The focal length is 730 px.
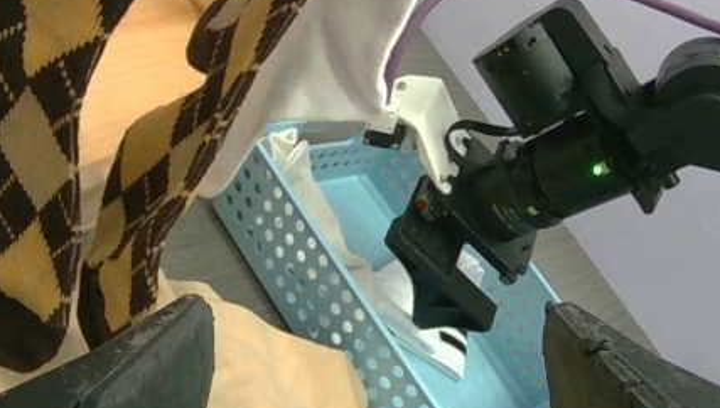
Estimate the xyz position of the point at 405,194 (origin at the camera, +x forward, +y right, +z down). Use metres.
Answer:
(0.680, 0.043, -0.008)

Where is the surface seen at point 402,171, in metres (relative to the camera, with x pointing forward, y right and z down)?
(0.681, 0.040, -0.030)

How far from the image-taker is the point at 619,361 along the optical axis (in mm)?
101

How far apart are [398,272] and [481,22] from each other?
505 millimetres

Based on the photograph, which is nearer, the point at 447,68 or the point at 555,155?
the point at 555,155

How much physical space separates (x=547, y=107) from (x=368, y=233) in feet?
0.87

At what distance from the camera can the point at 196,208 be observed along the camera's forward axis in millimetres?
553

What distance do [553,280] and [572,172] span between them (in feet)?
1.28

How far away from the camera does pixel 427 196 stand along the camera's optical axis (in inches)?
18.75

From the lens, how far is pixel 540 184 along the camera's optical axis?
441 mm

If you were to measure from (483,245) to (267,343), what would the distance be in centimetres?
15.5

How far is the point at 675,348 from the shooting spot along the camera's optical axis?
83.9cm

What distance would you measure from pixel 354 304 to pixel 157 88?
10.47 inches

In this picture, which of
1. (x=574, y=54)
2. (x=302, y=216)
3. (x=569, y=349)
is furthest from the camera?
(x=302, y=216)

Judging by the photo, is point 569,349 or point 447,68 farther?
point 447,68

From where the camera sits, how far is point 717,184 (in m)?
0.80

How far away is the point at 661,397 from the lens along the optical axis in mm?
88

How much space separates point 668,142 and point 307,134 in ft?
0.93

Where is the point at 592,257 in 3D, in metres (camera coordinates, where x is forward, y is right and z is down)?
(0.897, 0.291, 0.067)

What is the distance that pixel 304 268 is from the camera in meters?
0.50

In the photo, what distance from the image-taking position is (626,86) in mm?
406

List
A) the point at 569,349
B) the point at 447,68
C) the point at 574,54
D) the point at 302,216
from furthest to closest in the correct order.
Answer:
the point at 447,68, the point at 302,216, the point at 574,54, the point at 569,349
